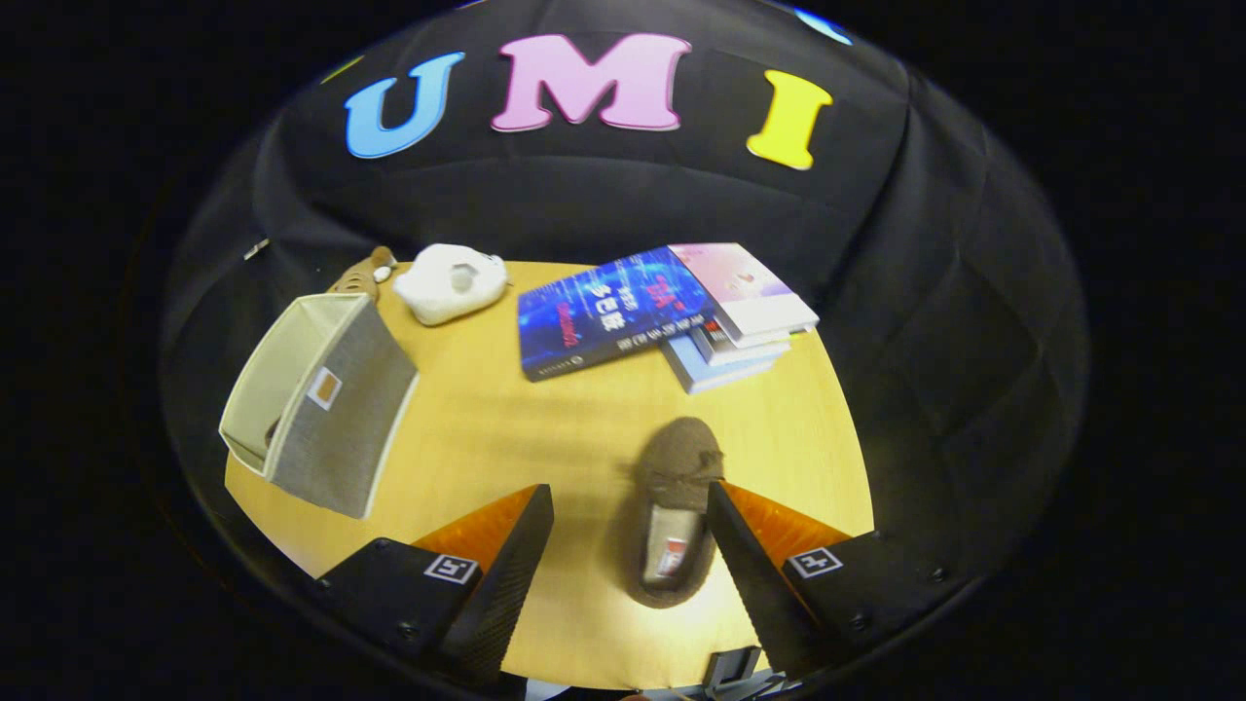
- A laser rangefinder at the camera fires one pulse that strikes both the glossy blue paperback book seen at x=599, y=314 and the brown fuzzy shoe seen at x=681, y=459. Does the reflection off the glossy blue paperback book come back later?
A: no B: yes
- B
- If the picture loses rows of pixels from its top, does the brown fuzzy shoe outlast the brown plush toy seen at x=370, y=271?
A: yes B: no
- A
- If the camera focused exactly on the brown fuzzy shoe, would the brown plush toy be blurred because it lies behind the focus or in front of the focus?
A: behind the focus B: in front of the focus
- A
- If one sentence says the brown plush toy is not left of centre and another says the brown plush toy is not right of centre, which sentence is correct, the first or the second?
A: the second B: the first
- A
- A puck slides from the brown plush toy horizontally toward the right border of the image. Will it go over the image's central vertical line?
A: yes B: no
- A
